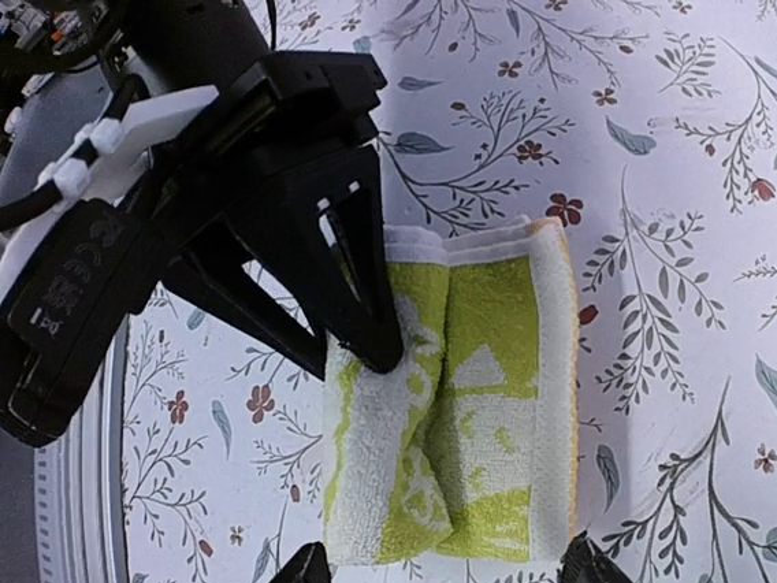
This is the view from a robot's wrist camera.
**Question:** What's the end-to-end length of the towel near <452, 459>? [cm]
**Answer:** around 12.2 centimetres

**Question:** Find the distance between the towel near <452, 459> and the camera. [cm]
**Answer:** About 16.3 centimetres.

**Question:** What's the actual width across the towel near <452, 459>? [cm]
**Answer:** 8.5 centimetres wide.

